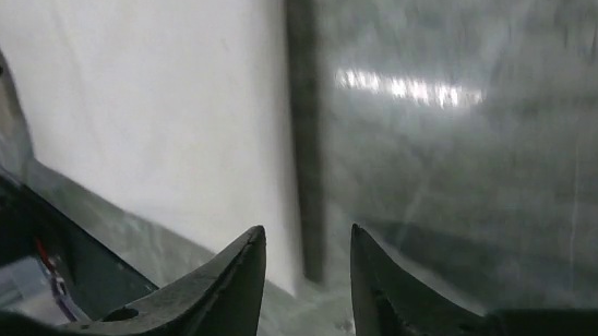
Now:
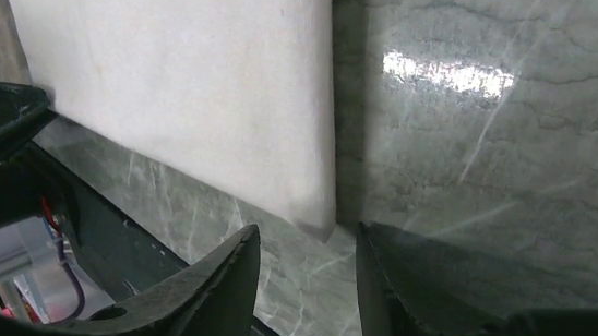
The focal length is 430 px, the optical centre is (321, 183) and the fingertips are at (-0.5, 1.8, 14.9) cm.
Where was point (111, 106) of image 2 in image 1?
[115, 177]
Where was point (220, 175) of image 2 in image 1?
[207, 237]
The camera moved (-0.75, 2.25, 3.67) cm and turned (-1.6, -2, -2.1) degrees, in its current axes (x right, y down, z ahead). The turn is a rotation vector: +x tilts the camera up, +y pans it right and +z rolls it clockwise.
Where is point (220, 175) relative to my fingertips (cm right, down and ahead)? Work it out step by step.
Match in image 1: (207, 237)
Lens distortion: small
With the camera's turn undone = (207, 237) rotated by (1.6, 2, 2.1) degrees = (222, 221)
Disparity in y = 221 − 175 = 46 px
Pixels from centre = 221 − 183 = 38 px
Depth = (focal length × move down − pixels from centre × move ahead) ÷ disparity = (430 × 2.25 − 38 × 3.67) ÷ 46 = (967.5 − 139.46) ÷ 46 = 828.04 ÷ 46 = 18.0 cm
Right of the camera = (x − centre x) × depth ÷ focal length = (220 − 321) × 18.0 ÷ 430 = -4.2 cm
Down from the camera = (y − centre y) × depth ÷ focal length = (175 − 183) × 18.0 ÷ 430 = -0.3 cm
From the fingertips = (right, down, depth) − fingertips = (-4.2, -0.3, 18.0) − (-0.5, 1.8, 14.9) = (-3.7, -2.1, 3.1) cm
If I closed now, would that point be between the fingertips? no
